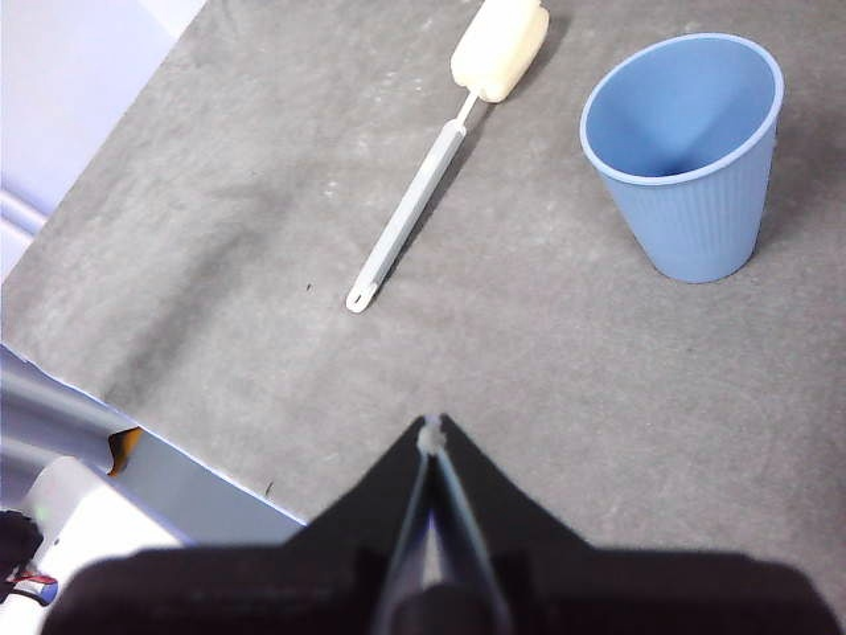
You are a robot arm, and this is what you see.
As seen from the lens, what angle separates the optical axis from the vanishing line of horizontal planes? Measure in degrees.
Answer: 50
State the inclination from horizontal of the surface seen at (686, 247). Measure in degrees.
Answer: 84
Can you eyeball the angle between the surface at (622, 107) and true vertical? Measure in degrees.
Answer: 10
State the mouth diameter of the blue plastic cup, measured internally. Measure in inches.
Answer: 3.0
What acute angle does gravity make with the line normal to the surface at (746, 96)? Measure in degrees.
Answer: 75
